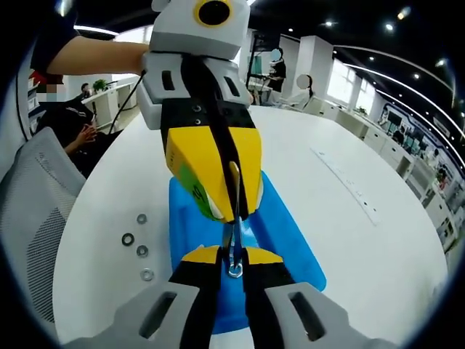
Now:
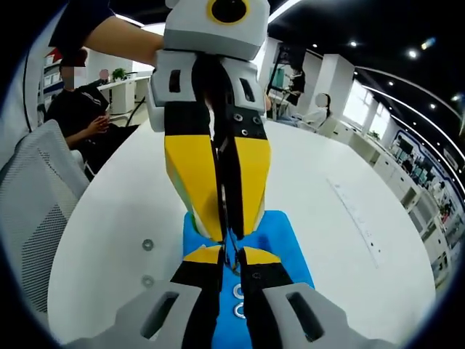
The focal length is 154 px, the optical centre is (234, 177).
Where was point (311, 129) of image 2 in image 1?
[296, 110]
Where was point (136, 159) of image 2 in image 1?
[126, 152]
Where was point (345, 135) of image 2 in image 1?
[331, 113]
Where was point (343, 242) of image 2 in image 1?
[333, 201]
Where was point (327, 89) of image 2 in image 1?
[307, 71]
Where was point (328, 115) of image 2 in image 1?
[311, 95]
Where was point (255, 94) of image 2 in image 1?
moved
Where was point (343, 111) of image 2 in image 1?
[326, 91]
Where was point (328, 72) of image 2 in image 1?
[306, 54]
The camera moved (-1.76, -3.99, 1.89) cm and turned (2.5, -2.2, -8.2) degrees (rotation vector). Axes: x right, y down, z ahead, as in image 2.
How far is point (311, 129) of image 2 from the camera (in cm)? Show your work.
In image 1: (296, 110)
Lens distortion: too large to triangulate
Depth by eye: about 183.3 cm
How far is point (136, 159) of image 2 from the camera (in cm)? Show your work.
In image 1: (126, 152)
Lens distortion: too large to triangulate
Depth by eye: about 28.7 cm
